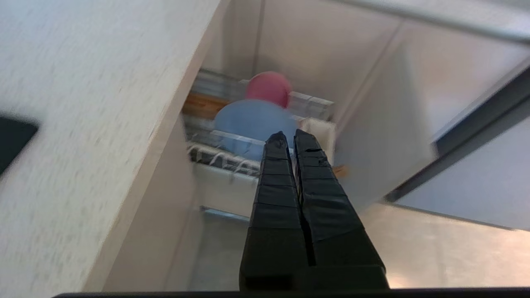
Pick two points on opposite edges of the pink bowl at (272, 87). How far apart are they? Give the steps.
Actual size ≈ 10.3 cm
Edges: (249, 82), (290, 92)
Apparent size = √((290 - 249)² + (92 - 82)²) = 42 px
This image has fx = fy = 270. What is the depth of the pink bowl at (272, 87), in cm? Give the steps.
Distance from the camera = focal length · actual size / apparent size = 270 · 10.3 / 42 = 66.2 cm
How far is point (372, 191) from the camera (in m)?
0.553
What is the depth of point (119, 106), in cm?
27.5
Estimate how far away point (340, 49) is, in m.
0.694
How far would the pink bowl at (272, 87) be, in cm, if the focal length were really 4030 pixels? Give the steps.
Distance from the camera = focal length · actual size / apparent size = 4030 · 10.3 / 42 = 988.3 cm
